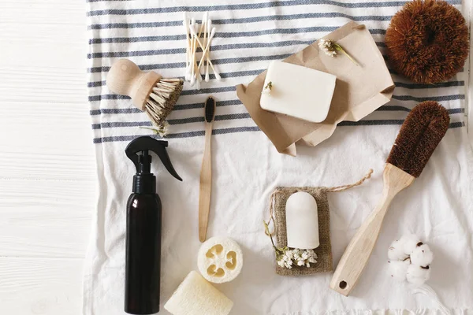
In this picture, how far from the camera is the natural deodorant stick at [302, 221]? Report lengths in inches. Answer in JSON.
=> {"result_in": 33.3}
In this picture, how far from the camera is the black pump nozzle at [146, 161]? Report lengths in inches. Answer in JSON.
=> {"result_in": 33.1}
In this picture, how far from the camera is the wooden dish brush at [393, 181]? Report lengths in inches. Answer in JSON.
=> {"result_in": 34.0}
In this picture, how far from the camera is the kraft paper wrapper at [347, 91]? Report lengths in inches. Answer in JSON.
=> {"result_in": 34.6}
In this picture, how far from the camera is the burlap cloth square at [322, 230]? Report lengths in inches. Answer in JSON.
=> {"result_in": 34.3}
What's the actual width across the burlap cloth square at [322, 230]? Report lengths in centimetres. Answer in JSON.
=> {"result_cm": 7.1}
